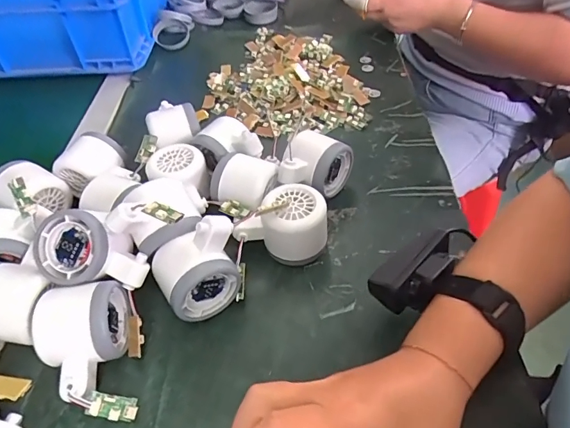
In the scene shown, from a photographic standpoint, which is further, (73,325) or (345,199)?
(345,199)

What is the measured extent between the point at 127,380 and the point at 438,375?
0.740ft

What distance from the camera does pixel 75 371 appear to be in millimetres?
301

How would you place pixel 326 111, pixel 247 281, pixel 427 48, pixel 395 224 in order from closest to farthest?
pixel 247 281 → pixel 395 224 → pixel 326 111 → pixel 427 48

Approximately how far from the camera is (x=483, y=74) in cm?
70.0

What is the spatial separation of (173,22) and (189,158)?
397 mm

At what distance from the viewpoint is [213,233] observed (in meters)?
0.328

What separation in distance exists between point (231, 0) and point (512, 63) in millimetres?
492

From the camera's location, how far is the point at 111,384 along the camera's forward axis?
1.057ft

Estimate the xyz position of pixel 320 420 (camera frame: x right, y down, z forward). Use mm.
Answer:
(20, 114, 235)

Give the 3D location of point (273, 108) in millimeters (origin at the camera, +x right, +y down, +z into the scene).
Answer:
(-15, -137, 551)

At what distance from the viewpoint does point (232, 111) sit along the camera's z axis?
22.09 inches

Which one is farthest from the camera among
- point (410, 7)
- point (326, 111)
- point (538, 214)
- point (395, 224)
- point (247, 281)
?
point (410, 7)

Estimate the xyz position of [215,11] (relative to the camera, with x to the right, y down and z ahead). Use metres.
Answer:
(-0.122, -0.354, 0.745)

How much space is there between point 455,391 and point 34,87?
0.690 metres

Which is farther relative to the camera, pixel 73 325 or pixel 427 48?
pixel 427 48

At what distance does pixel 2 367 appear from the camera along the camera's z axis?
1.053ft

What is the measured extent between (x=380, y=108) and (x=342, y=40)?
0.209 m

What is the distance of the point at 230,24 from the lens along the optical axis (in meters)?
0.752

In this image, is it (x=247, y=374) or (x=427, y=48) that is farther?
(x=427, y=48)

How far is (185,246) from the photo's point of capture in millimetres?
338

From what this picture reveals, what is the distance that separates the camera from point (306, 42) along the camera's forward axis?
2.118ft

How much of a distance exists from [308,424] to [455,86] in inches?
26.57
